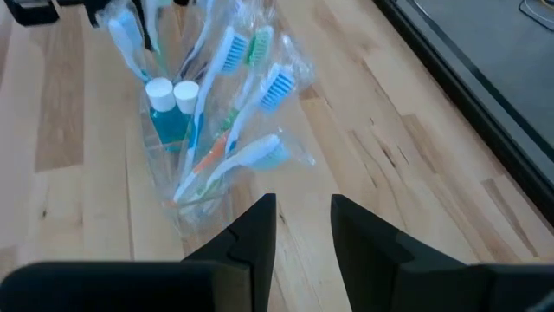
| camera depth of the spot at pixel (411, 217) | 0.310 m. |
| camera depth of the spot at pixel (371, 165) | 0.338 m. |
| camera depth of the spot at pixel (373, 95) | 0.398 m. |
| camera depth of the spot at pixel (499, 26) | 2.226 m. |
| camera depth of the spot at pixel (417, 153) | 0.355 m. |
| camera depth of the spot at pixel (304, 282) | 0.263 m. |
